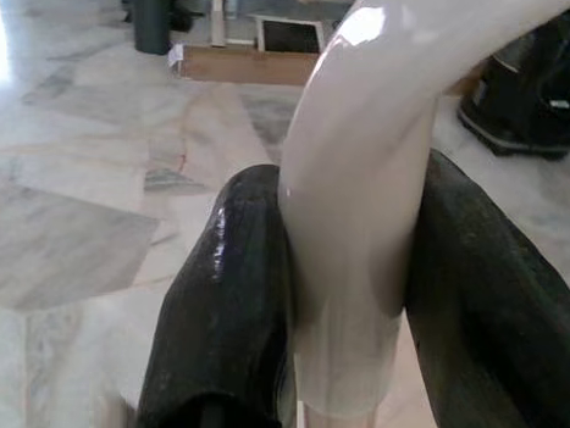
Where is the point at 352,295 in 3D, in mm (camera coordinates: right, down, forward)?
(10, 13, 78)

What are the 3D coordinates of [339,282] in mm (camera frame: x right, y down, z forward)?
(8, 10, 75)

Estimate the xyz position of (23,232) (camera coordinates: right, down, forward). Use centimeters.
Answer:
(-54.7, 3.7, 103.9)

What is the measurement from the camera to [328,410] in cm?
10.8

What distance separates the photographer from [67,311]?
0.92 meters

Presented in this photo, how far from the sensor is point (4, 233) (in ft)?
3.38

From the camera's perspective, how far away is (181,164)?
127.3 centimetres

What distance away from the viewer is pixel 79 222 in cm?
107.8

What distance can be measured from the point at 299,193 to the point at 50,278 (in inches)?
39.77

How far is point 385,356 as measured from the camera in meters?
0.10

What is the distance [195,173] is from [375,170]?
3.978 ft

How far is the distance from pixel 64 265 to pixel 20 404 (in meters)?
0.28

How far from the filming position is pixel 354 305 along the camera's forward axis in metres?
0.08

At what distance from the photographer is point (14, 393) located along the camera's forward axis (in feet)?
2.67

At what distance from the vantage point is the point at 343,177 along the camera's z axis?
6.5 centimetres

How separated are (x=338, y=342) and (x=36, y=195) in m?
1.19

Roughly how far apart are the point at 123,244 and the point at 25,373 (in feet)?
1.01

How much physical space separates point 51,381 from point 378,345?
0.88 meters
